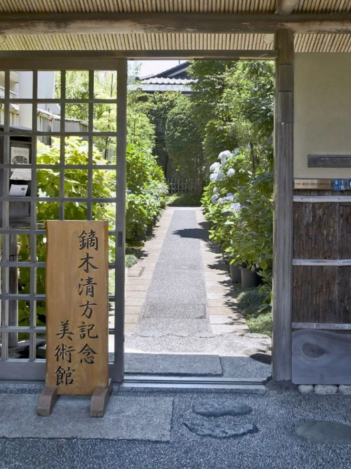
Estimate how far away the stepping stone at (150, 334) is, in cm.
700.8
